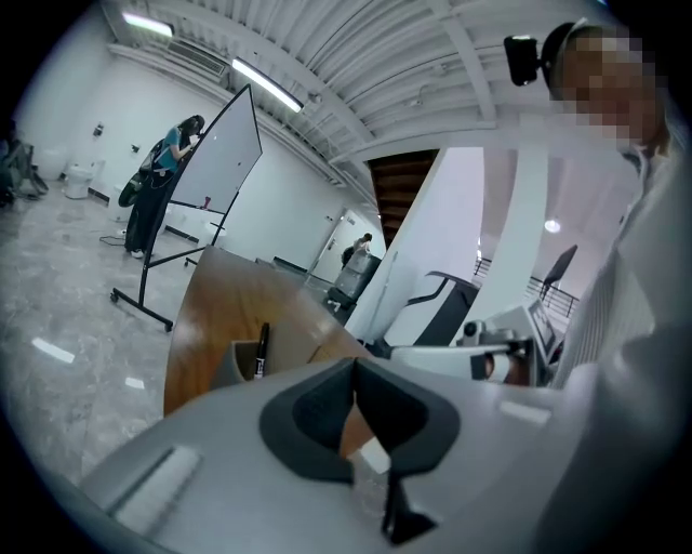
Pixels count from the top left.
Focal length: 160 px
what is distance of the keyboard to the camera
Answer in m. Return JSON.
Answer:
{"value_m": null}
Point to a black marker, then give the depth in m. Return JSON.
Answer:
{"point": [261, 351], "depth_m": 0.20}
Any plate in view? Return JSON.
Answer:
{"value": false}
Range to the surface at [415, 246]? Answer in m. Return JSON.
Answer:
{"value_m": 1.49}
